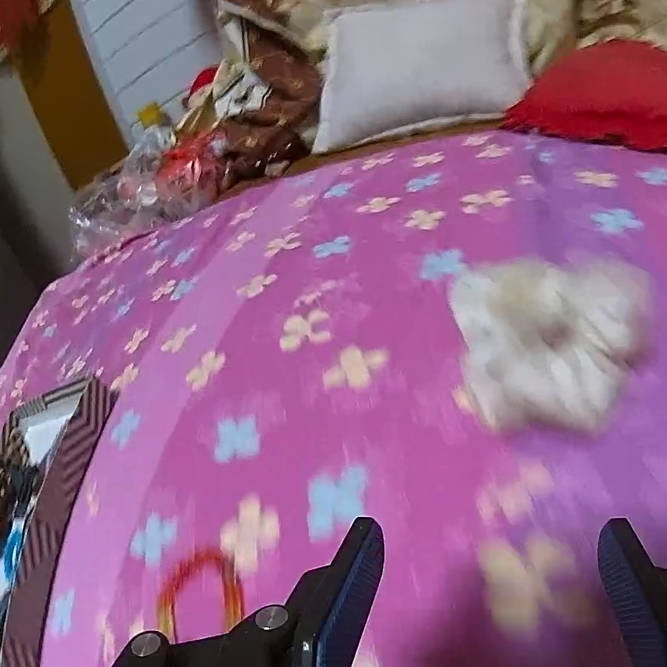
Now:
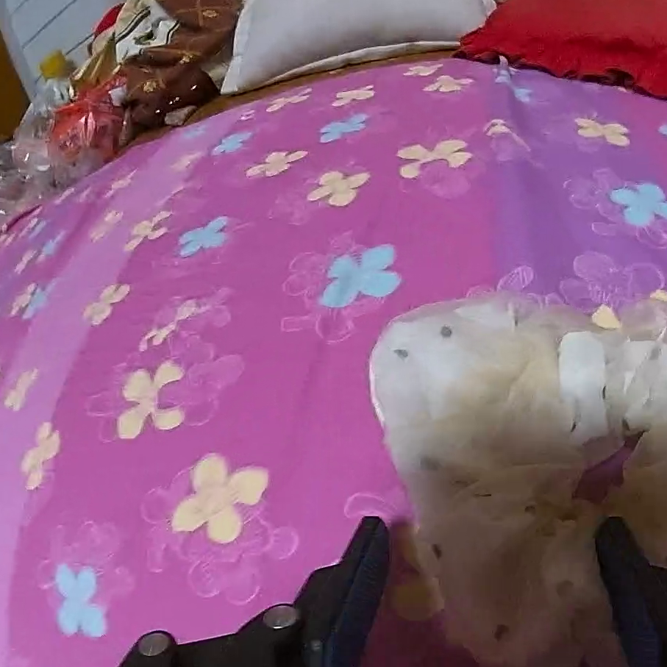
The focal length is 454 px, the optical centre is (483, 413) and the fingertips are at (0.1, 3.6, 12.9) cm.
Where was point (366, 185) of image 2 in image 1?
[442, 219]
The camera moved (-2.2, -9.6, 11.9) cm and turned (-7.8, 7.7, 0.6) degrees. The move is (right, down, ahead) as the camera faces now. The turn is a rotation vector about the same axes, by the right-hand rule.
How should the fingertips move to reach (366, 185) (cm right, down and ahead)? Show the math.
Same point in image 1: (442, 219)
Lens distortion: too large to triangulate
Estimated depth ≈ 23.1 cm
Right of the camera ≈ -6.7 cm
Down from the camera ≈ -13.1 cm
From the fingertips = (right, down, depth) - fingertips = (-6.7, -13.1, 23.1) - (0.1, 3.6, 12.9) = (-6.8, -16.7, 10.2) cm
Between the fingers? no
